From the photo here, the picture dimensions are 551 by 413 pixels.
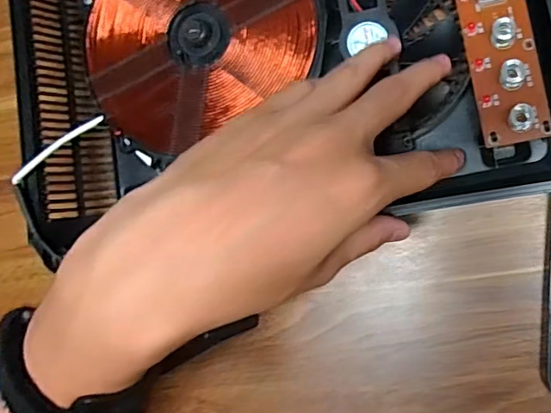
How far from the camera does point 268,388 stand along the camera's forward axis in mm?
367

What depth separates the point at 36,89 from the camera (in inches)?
14.61

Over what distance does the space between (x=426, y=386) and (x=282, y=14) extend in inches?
9.94

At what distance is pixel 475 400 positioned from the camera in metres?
0.32

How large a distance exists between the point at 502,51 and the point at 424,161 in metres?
0.09

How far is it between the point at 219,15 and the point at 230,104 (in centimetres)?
5.8

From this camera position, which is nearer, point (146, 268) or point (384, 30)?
point (146, 268)

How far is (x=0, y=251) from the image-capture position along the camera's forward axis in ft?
1.45

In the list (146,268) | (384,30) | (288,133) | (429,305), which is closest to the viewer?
(146,268)

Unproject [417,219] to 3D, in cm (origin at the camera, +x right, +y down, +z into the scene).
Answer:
(9.6, 0.9, 33.1)

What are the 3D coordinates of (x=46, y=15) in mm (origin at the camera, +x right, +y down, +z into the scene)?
(-150, -133, 386)

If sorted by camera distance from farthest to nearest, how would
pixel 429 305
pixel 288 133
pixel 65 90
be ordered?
pixel 65 90 → pixel 429 305 → pixel 288 133

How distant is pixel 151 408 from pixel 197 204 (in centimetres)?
24.1

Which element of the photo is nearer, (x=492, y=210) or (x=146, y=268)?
(x=146, y=268)

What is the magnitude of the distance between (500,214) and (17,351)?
0.26m

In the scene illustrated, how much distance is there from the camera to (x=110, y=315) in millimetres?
201

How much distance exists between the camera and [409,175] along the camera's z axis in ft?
0.76

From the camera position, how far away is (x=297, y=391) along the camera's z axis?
0.36m

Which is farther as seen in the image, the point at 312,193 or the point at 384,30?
the point at 384,30

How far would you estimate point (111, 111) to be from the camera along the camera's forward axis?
1.153 feet

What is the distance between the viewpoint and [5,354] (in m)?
0.24

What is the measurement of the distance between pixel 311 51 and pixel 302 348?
19.5 centimetres

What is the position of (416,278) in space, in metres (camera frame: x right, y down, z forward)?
(0.094, 0.047, 0.331)
